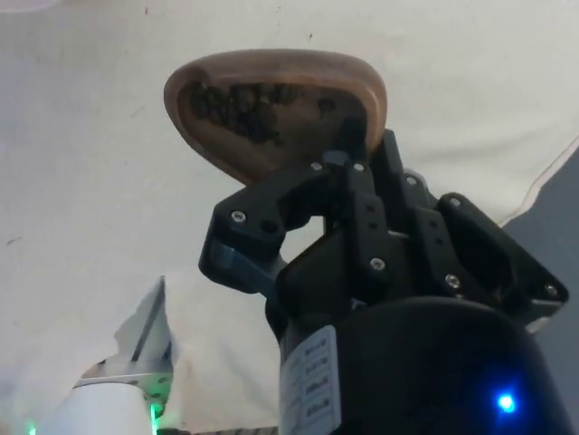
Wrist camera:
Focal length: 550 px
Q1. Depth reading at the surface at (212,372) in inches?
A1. 31.3 inches.

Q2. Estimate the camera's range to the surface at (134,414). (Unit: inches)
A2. 27.7 inches.

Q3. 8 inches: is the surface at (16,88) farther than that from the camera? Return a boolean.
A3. True

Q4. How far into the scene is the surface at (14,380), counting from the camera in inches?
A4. 25.4 inches.

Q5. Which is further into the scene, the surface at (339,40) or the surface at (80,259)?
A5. The surface at (80,259).

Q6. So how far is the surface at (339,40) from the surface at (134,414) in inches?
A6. 20.5 inches.

